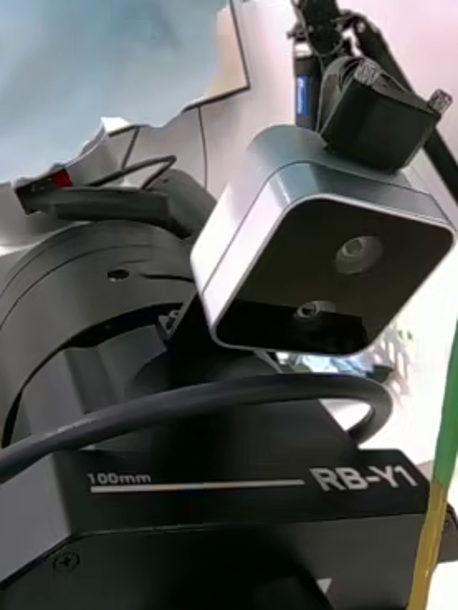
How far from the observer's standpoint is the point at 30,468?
0.128m

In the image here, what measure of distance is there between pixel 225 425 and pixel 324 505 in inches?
1.15

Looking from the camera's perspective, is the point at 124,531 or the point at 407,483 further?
the point at 407,483

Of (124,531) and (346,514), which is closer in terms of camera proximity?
(124,531)

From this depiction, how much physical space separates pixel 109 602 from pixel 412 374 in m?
0.527

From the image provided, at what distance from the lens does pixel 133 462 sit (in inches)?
5.21

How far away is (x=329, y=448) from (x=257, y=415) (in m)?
0.020

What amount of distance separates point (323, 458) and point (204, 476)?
34mm

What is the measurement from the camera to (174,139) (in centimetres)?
204.7

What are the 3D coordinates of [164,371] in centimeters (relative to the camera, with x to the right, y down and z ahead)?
(-1.5, 1.6, 16.1)

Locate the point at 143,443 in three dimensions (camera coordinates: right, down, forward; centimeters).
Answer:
(-1.8, 2.9, 13.8)

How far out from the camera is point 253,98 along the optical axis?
79.09 inches

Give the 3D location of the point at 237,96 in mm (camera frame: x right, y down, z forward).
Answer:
(26, -652, 2005)

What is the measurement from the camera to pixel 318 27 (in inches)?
35.70

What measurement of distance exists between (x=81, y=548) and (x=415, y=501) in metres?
0.078

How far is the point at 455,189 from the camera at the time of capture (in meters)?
1.137

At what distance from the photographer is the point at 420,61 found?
2000mm

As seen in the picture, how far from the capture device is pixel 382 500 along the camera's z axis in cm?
14.9

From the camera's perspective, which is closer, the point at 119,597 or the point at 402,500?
the point at 119,597

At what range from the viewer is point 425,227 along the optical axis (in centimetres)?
12.8

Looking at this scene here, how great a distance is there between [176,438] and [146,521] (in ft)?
0.084
